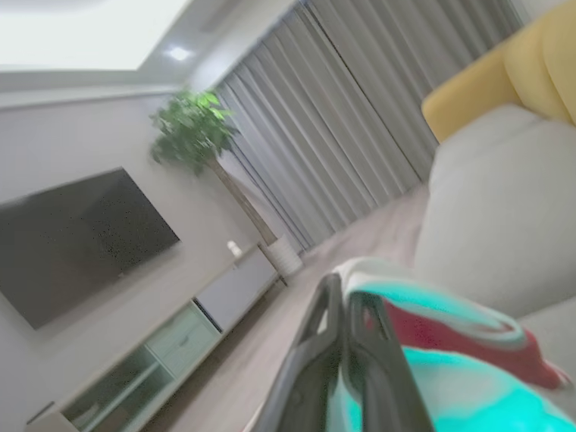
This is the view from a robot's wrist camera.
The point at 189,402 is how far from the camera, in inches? That's 90.3 inches.
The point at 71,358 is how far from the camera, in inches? That's 85.3 inches.
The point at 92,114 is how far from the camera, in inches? That's 125.9 inches.
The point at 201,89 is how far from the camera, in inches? That's 162.8 inches.
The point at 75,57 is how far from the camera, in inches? That's 117.8 inches.
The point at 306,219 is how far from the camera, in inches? That's 165.6 inches.
